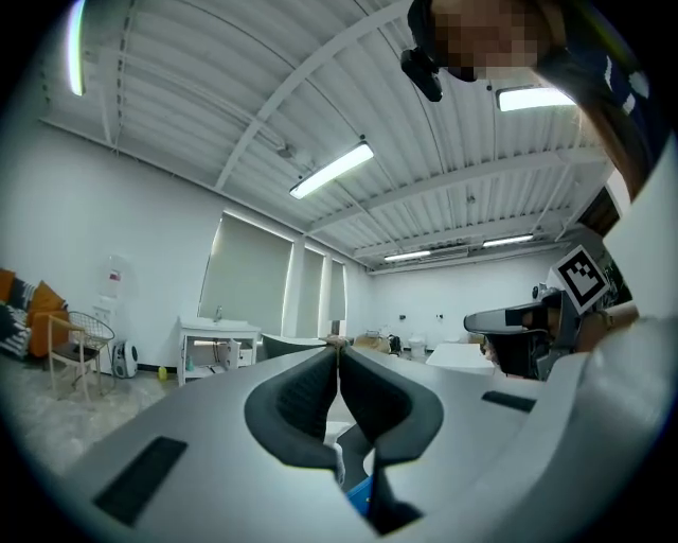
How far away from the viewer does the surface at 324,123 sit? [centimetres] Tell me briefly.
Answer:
The surface at 324,123 sits 146 centimetres from the camera.
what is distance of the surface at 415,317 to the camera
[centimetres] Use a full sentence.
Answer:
The surface at 415,317 lies at roughly 495 centimetres from the camera.
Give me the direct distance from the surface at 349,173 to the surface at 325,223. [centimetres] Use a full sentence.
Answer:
The actual distance between the surface at 349,173 and the surface at 325,223 is close to 132 centimetres.
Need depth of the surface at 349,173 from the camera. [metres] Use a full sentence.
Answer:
Looking through the camera, the surface at 349,173 is about 2.21 metres away.
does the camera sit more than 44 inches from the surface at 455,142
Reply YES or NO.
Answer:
YES.
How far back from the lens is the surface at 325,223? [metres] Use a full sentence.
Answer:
The distance from the camera to the surface at 325,223 is 3.37 metres.
